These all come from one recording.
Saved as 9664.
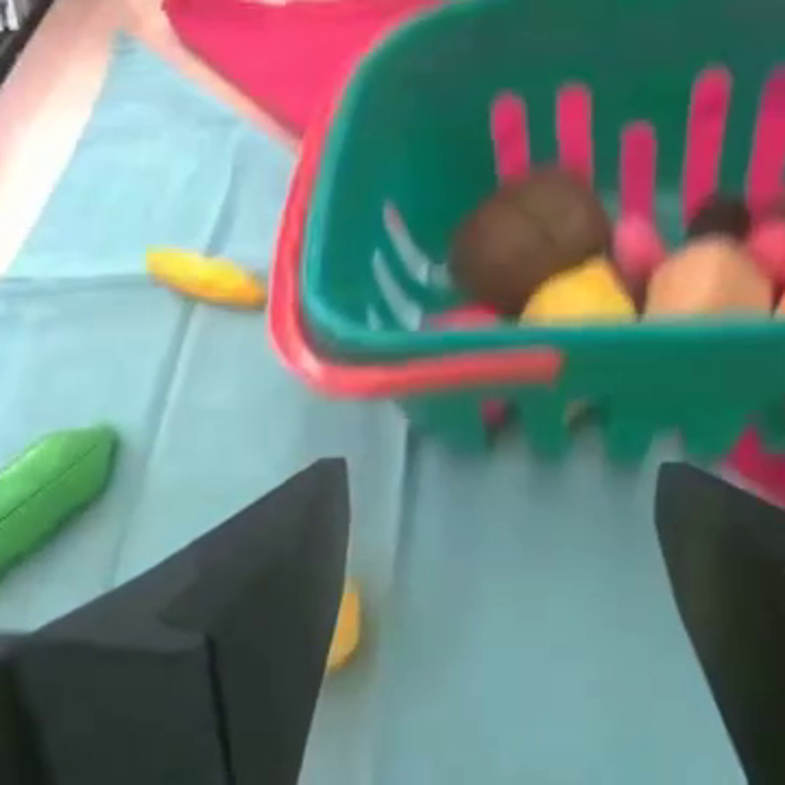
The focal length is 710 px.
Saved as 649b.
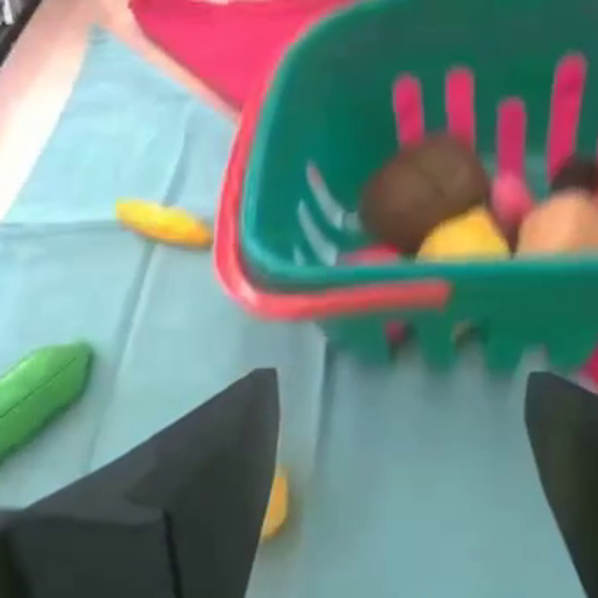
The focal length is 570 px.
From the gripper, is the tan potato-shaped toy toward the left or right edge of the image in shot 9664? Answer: right
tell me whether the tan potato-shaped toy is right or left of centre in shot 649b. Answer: right
